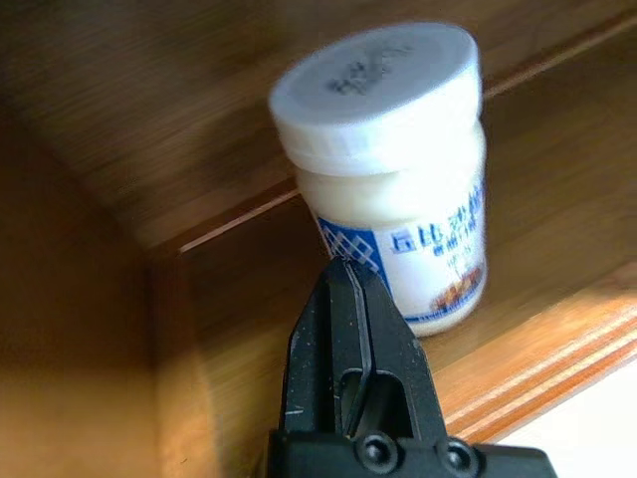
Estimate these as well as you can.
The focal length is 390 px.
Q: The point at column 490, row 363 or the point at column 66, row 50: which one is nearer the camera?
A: point at column 490, row 363
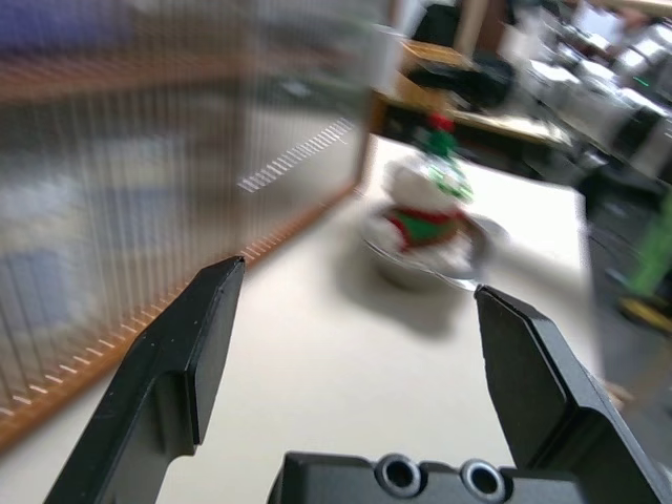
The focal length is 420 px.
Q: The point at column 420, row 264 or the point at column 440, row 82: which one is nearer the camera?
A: point at column 420, row 264
